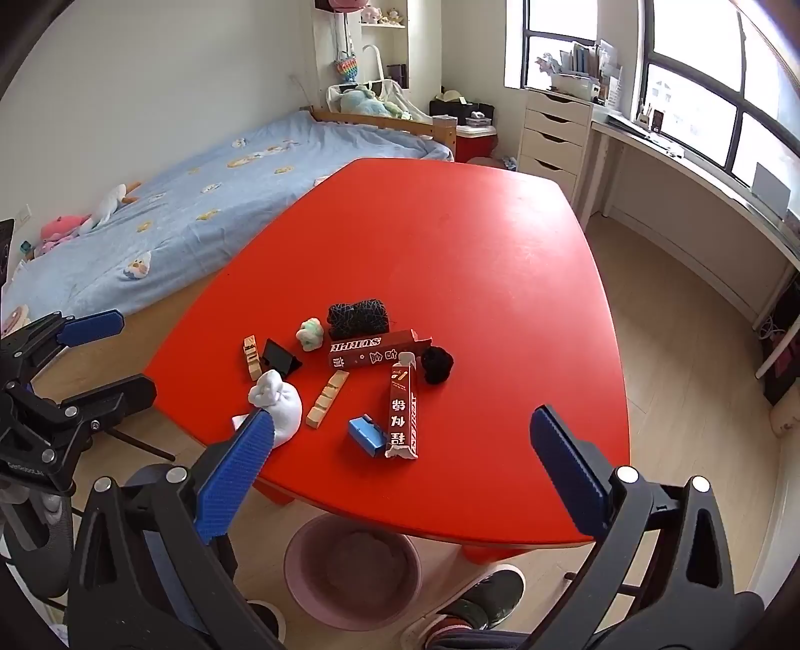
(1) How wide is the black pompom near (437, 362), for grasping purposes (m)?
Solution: 0.027 m.
